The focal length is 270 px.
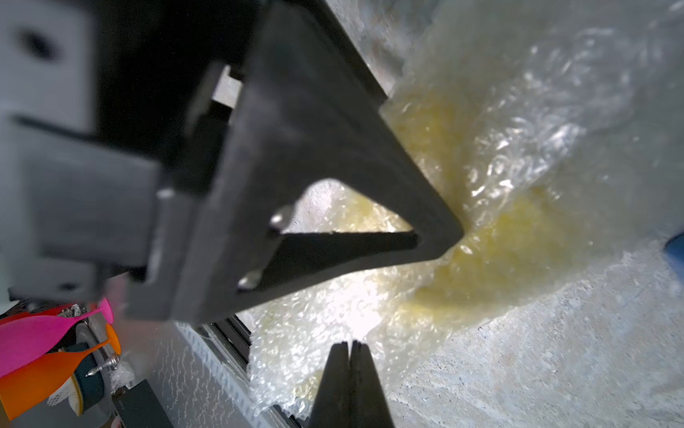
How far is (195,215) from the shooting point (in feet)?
0.163

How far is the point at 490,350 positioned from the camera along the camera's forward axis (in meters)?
0.171

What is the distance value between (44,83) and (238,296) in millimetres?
50

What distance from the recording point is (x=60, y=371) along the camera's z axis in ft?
1.840

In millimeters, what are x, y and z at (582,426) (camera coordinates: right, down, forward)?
(136, 112, 153)

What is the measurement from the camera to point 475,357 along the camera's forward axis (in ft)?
0.582

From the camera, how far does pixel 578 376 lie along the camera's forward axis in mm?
148

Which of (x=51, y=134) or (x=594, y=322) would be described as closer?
(x=51, y=134)

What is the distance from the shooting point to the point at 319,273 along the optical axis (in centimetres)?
7.6

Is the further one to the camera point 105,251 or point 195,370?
point 195,370

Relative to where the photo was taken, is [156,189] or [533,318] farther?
[533,318]

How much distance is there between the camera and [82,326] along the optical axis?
759 millimetres

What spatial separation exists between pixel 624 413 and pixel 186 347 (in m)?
0.480

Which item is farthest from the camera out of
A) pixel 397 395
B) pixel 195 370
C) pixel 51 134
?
pixel 195 370

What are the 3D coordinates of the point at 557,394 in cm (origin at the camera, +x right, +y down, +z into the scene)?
(12.4, 9.6, 15.6)

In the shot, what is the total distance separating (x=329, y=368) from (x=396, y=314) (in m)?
0.039

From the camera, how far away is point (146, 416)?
20.97 inches

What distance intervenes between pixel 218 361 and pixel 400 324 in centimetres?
34.8

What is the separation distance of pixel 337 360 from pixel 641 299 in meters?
0.149

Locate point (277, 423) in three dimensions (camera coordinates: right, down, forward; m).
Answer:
(-0.075, 0.225, 0.320)

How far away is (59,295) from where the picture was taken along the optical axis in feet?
0.195

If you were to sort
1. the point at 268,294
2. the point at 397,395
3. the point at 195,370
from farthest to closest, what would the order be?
the point at 195,370 > the point at 397,395 > the point at 268,294

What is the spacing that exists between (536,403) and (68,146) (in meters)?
0.231
